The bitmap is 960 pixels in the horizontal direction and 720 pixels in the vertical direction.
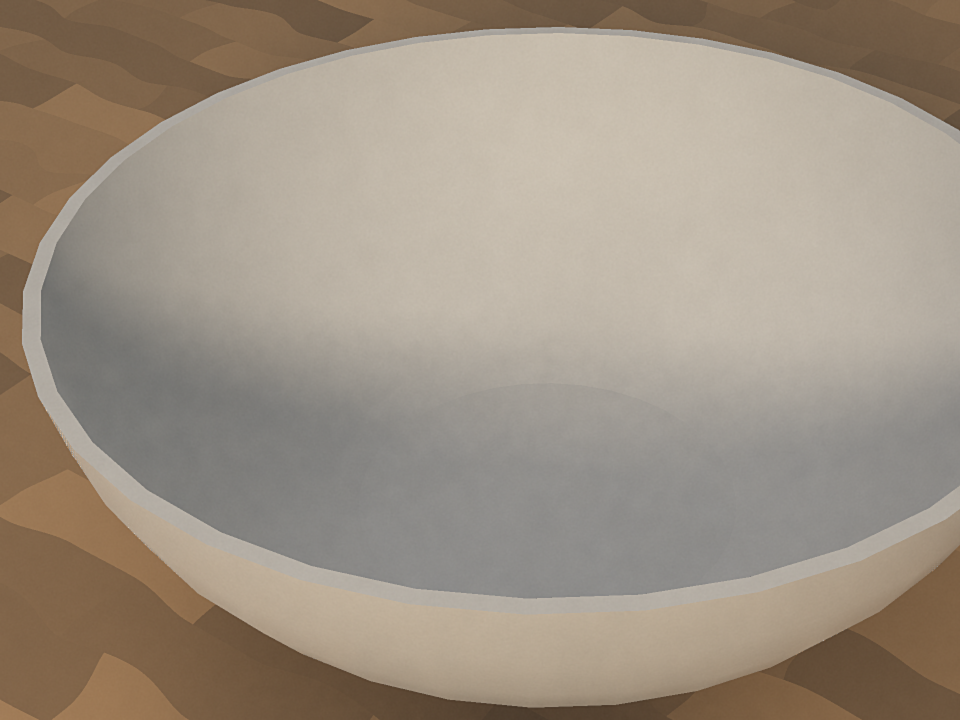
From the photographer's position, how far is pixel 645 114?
367mm

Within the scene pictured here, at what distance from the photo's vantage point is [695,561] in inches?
12.31

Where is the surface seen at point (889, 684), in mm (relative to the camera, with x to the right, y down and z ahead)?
(70, 56, 293)

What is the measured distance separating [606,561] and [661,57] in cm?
11.4

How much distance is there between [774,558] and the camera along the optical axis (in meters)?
0.310

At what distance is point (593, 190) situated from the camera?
37.2 centimetres

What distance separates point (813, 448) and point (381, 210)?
0.105 m

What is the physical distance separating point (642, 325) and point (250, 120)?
9.3cm

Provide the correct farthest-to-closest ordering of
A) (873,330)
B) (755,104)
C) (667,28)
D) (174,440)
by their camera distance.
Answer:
1. (667,28)
2. (755,104)
3. (873,330)
4. (174,440)

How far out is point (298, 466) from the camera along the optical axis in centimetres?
33.3

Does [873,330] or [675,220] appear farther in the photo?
[675,220]

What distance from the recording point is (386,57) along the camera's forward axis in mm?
361

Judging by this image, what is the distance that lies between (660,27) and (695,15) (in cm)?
1.4

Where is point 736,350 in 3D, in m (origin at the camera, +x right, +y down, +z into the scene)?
(0.053, -0.002, 0.354)

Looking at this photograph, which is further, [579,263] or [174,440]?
[579,263]

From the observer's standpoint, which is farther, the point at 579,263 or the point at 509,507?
the point at 579,263

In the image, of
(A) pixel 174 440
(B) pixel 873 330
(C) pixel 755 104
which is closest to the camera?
(A) pixel 174 440

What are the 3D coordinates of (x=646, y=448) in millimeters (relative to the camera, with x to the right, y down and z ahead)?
(33, 18, 339)

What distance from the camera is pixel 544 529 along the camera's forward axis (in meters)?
0.321

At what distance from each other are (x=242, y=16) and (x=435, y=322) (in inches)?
7.51

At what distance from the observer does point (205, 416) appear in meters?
0.325

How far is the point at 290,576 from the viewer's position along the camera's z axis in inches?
9.08

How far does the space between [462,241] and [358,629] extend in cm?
15.0
